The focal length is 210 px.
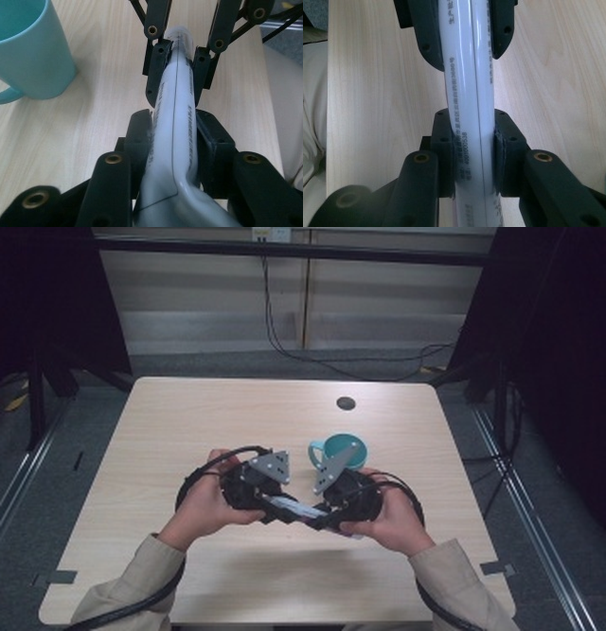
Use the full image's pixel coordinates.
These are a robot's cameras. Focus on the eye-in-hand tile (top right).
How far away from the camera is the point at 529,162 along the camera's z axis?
68 mm

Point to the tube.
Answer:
(470, 90)

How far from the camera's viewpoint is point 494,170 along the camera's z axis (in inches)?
3.44

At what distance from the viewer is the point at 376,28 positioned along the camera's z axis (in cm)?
23.9

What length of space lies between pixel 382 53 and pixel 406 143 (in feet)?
0.35

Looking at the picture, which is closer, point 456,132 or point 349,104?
point 456,132

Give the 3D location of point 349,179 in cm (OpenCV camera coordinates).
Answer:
(-9.9, 6.2, 19.2)

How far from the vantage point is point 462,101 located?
0.253 ft

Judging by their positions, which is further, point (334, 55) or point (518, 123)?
point (334, 55)

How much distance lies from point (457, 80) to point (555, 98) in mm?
171

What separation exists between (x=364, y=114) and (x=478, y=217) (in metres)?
0.17

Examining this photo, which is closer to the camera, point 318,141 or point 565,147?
point 565,147

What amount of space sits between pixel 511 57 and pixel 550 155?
176 mm

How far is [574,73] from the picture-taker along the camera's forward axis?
0.720 ft

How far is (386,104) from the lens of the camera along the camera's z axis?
0.699 feet

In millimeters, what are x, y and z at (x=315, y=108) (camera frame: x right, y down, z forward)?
(-200, -8, 292)

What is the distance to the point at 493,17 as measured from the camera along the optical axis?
7.0 cm

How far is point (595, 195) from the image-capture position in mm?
62
